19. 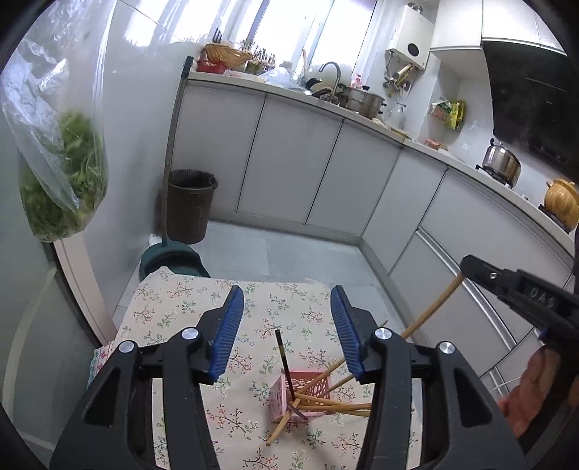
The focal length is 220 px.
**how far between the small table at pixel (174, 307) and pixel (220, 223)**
874mm

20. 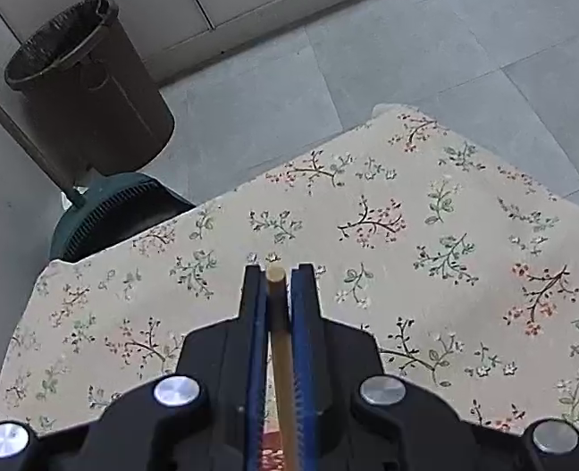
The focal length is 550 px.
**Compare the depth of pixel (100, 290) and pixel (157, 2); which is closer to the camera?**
pixel (100, 290)

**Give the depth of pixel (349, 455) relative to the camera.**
72mm

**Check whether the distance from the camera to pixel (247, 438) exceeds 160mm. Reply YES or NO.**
NO

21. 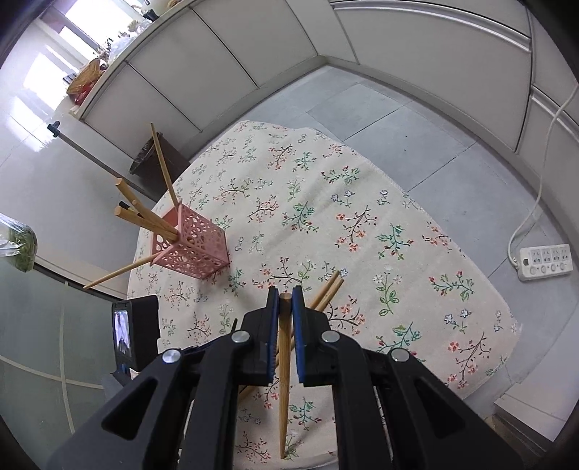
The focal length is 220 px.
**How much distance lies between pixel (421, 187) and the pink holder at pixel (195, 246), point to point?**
542mm

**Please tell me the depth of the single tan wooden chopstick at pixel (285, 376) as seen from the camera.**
127mm

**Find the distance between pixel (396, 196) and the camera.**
249mm

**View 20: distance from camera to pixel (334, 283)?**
434mm

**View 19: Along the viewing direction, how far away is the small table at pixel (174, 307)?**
407mm

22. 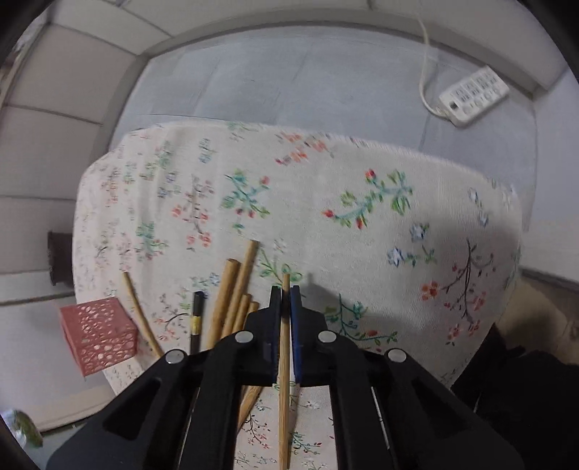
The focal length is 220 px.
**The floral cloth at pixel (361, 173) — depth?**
122mm

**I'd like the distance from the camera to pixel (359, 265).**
122mm

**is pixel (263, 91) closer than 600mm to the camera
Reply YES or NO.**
YES

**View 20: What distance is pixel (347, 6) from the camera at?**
1163mm

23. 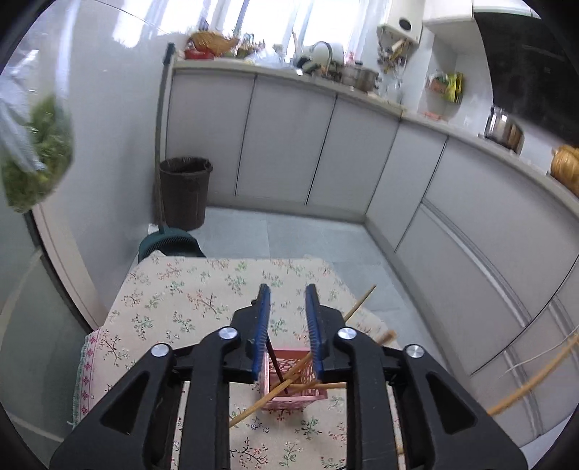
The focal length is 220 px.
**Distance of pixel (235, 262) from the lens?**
506mm

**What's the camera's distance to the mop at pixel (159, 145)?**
579mm

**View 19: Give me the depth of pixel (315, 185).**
1194mm

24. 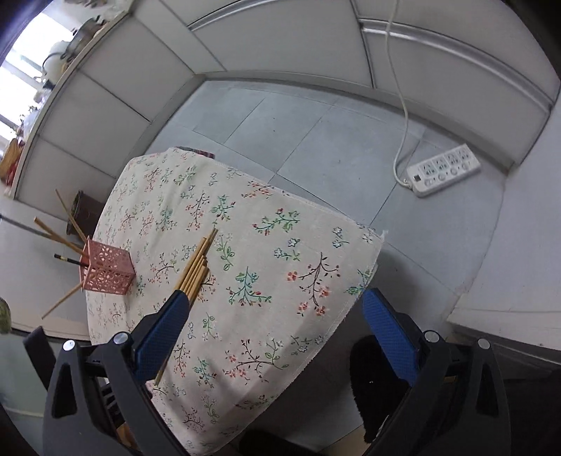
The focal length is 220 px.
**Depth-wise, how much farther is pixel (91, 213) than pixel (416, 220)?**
423mm

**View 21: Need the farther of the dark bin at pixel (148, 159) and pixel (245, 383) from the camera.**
the dark bin at pixel (148, 159)

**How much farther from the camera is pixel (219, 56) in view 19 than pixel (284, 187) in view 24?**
215mm

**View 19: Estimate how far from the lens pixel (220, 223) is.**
1237mm

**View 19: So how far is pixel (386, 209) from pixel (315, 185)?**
446mm

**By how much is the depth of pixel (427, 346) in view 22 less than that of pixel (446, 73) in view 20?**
819mm

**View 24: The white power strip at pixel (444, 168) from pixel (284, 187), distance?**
418mm

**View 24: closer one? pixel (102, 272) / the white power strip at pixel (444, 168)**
pixel (102, 272)

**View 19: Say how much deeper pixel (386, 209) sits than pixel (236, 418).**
954mm

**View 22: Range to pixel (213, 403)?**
43mm

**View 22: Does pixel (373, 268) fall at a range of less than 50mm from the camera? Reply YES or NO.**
NO

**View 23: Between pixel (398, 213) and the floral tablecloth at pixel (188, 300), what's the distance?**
1051mm

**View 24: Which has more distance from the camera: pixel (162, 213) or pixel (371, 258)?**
pixel (162, 213)

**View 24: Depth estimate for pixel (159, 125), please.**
1072mm

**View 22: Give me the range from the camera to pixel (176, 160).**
181mm

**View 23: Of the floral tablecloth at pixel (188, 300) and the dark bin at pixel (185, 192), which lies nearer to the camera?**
the floral tablecloth

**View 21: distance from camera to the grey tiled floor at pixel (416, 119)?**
580mm

